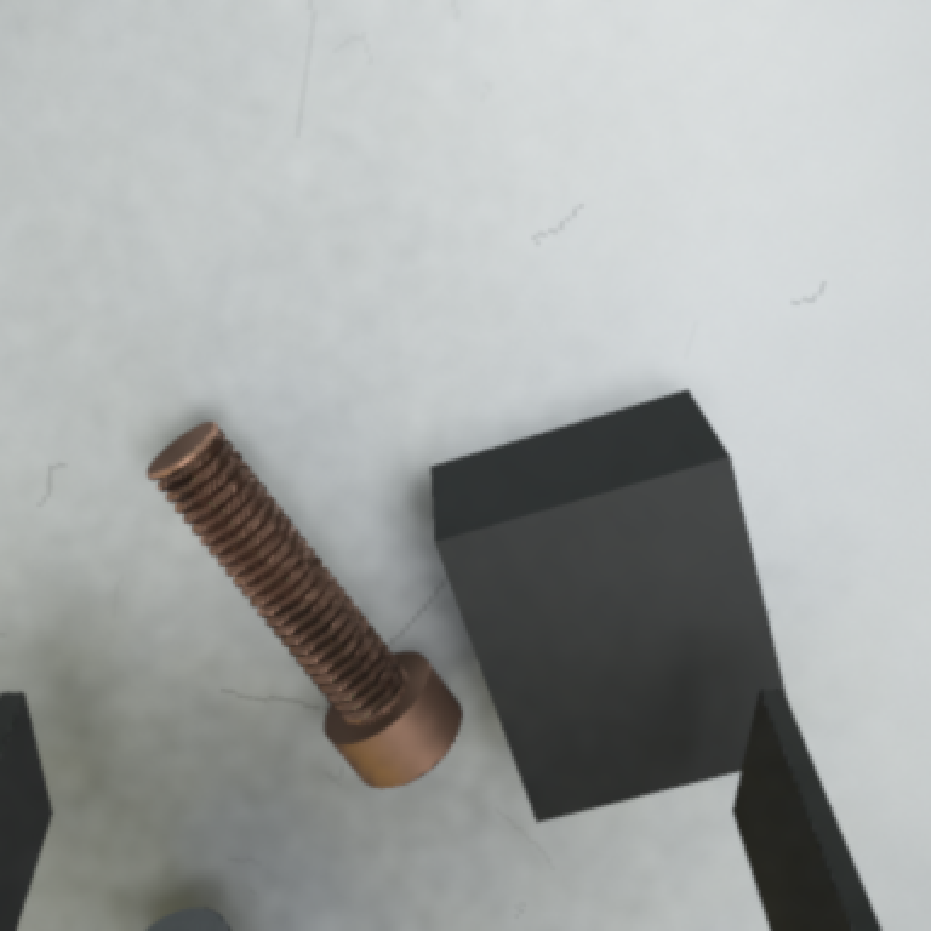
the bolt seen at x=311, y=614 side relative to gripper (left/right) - left
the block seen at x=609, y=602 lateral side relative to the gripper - right
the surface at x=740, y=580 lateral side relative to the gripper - right
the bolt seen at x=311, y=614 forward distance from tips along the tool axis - 2 centimetres
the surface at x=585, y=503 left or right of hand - right
